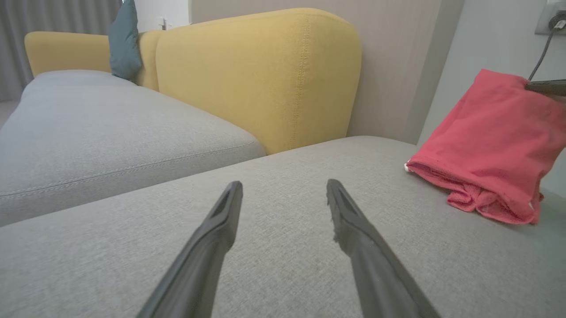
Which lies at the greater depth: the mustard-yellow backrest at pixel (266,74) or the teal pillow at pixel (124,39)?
teal pillow
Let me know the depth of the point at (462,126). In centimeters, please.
31.1
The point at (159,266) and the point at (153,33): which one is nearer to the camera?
point at (159,266)
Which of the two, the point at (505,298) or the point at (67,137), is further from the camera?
point at (67,137)
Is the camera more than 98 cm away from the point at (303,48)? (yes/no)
No
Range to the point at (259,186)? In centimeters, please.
26.8
